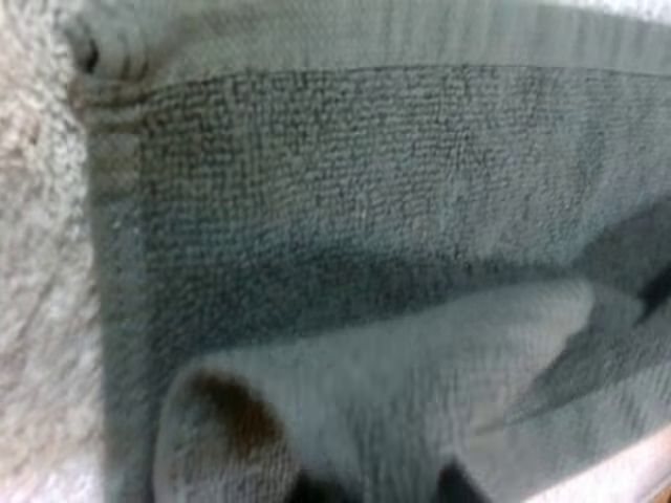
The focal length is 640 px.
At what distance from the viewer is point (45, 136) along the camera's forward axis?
88 mm

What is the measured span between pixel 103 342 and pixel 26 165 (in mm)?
27

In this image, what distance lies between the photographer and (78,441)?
0.373 ft

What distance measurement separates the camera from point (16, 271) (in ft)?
0.31

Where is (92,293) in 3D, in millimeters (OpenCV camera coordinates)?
(-36, 4, 89)

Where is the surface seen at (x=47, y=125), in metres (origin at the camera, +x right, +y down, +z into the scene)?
(-0.041, -0.019, 0.088)

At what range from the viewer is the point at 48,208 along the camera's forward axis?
9.3 centimetres

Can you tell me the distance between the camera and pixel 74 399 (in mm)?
109

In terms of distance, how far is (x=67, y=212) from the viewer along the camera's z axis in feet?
0.31

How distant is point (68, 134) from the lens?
0.09 metres

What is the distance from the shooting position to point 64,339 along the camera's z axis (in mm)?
104

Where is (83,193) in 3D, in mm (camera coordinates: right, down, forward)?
(-35, -9, 86)

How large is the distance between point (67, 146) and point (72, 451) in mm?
57

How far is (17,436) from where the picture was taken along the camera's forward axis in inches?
4.17
